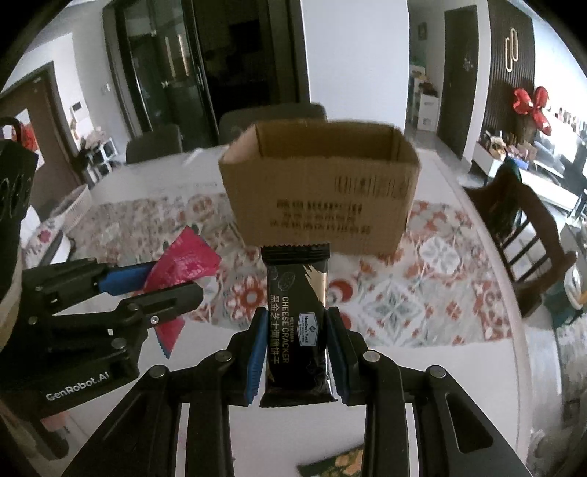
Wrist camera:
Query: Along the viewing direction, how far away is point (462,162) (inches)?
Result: approx. 79.2 inches
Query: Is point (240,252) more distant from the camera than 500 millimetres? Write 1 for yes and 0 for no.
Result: 0
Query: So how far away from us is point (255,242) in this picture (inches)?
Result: approx. 13.4 inches
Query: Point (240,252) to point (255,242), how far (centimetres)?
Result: approx. 3.1 centimetres
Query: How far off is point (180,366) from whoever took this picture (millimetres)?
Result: approx. 229 millimetres
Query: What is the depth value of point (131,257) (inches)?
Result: approx. 14.5 inches
